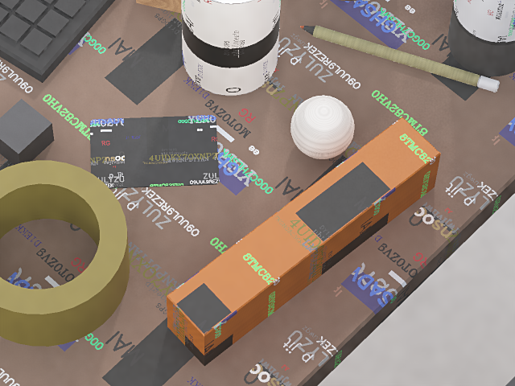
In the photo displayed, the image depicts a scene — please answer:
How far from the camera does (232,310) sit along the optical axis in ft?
4.494

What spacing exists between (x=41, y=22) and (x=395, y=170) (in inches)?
10.76

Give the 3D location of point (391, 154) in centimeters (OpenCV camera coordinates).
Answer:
(8.7, -2.5, 142.6)

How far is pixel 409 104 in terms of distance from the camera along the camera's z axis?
1.500 metres

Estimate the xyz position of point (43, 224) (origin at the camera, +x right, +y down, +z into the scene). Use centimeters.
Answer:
(-14.2, 2.1, 145.0)

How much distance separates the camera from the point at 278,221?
1401mm

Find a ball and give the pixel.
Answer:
(322, 127)

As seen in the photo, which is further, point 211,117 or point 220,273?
point 211,117

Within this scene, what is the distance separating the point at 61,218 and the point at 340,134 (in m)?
0.193

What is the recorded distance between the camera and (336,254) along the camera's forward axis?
1426 mm

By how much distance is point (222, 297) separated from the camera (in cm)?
137.4

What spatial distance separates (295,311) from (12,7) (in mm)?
297

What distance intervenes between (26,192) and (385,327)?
0.952 meters

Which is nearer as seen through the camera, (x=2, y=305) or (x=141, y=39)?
(x=2, y=305)

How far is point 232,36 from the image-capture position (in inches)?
56.30

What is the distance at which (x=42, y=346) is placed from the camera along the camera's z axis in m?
1.407

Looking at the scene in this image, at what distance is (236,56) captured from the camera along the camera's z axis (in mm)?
1452
